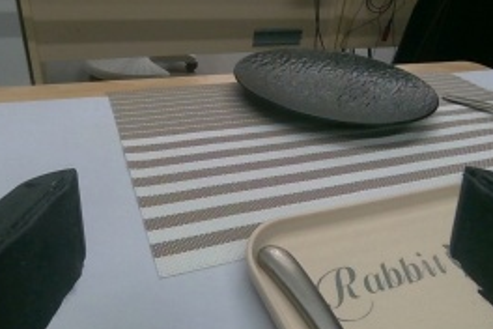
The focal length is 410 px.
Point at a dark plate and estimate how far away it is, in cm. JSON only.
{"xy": [337, 86], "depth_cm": 44.1}
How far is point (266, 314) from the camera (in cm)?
19.4
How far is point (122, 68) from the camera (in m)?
1.903
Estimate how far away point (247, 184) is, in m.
0.287
